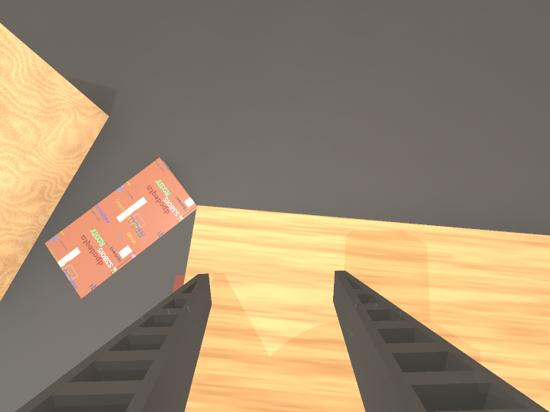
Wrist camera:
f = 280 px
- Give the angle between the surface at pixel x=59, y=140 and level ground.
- approx. 90°
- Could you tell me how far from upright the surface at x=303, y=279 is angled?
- approx. 82°
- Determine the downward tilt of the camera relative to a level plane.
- approx. 72°
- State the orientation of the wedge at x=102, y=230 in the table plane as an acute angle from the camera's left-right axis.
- approx. 39°
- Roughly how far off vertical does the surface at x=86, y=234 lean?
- approx. 80°
